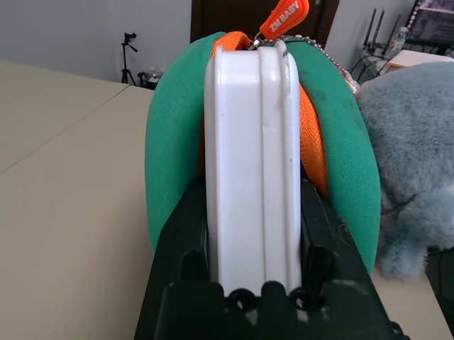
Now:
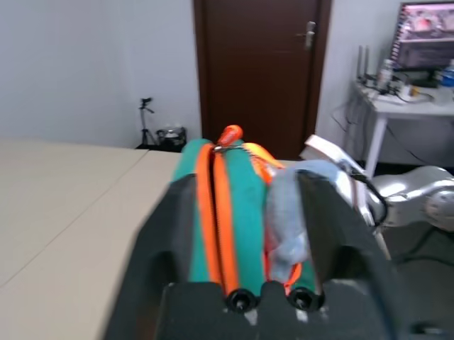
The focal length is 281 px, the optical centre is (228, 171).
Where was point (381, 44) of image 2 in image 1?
[399, 9]
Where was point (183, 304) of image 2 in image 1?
on the gripper
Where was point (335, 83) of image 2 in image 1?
[340, 47]
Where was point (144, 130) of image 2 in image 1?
[125, 71]
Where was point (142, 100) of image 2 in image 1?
[126, 36]
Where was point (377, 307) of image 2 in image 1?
on the gripper
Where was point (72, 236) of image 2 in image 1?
[18, 175]
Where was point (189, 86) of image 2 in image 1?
[180, 26]
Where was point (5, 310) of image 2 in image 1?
out of view
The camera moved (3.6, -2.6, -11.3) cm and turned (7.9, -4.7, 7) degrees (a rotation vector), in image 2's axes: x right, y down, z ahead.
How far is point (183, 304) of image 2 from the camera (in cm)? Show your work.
Match in image 1: it moves with the camera, so can't triangulate
Estimated depth ≈ 6.2 cm
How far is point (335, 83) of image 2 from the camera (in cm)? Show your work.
Match in image 1: (340, 47)
Lens distortion: small
Corrected for the turn = (340, 47) rotated by (-7.9, 4.7, -7) degrees = (347, 74)
Shift in x = 347 - 335 = 12 px
Pixels from centre = 347 - 228 = 119 px
Depth = (focal length * move right - pixels from centre * move ahead) / shift = (281 * 3.6 - 119 * (-11.3)) / 12 = (1011.6 - (-1344.7)) / 12 = 2356.3 / 12 = 196.4 cm
